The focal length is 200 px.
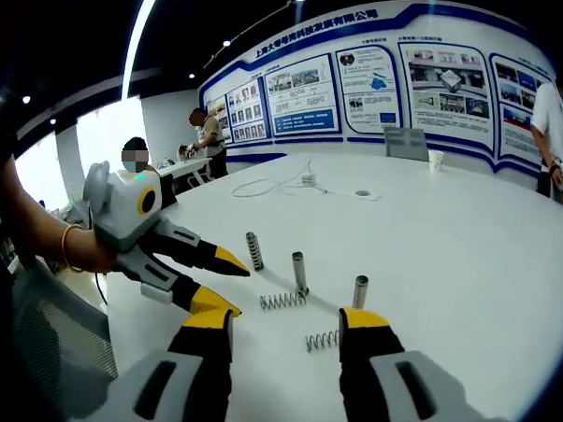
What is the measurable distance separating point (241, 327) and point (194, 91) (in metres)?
5.37

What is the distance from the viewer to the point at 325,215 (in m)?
0.40

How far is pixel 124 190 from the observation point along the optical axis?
12.2 cm

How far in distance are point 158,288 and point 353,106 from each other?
238.8 cm

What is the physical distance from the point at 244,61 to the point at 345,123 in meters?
2.20

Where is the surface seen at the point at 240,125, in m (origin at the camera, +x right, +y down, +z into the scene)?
(-0.777, -1.628, 3.439)

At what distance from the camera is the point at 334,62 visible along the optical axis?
178.7 cm

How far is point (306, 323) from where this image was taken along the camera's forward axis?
180mm

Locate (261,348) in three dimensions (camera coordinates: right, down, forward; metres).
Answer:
(-0.021, 0.134, 0.158)

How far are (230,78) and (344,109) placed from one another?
7.980 ft

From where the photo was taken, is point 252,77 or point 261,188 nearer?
point 261,188

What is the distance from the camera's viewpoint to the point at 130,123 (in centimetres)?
302.6

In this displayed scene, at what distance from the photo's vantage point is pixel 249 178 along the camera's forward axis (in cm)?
80.1

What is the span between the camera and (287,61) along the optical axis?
7.159 ft

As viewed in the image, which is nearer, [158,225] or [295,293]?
[158,225]

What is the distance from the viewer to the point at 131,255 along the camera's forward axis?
139 millimetres

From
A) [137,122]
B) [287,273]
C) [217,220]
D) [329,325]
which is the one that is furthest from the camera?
[137,122]

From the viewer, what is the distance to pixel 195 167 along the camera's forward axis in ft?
7.00

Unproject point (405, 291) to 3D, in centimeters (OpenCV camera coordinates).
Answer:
(14.7, 9.5, 18.5)

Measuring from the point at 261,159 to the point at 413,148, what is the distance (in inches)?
101.57

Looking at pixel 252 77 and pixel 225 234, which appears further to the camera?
pixel 252 77

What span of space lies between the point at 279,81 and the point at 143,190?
9.799ft

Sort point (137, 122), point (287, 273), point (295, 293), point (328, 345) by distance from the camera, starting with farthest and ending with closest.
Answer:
point (137, 122)
point (287, 273)
point (295, 293)
point (328, 345)
